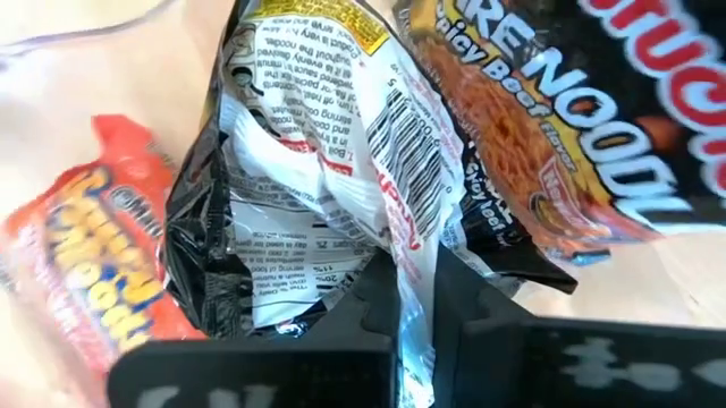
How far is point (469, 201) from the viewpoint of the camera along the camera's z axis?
11.7cm

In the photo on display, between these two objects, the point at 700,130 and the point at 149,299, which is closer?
the point at 700,130

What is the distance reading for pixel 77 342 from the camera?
6.77 inches

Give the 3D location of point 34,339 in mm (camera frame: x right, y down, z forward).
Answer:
(-202, 82, 225)

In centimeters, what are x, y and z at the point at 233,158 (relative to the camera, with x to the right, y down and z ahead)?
(-3.6, -1.3, 10.1)

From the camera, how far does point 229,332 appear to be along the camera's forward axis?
0.338 feet

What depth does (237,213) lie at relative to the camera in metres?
0.104

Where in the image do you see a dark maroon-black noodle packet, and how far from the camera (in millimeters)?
(329, 170), 93 millimeters

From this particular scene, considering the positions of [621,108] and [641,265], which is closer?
[621,108]

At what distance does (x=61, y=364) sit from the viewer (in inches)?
8.78

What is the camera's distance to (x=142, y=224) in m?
0.160

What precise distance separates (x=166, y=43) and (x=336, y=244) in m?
0.166

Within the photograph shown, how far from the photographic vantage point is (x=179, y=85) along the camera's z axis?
0.198m

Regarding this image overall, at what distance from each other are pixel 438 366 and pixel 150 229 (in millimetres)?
139

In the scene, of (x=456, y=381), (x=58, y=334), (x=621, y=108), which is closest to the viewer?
(x=456, y=381)

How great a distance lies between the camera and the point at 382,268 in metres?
0.089

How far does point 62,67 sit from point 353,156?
217 millimetres

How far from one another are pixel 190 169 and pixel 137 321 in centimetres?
10.8
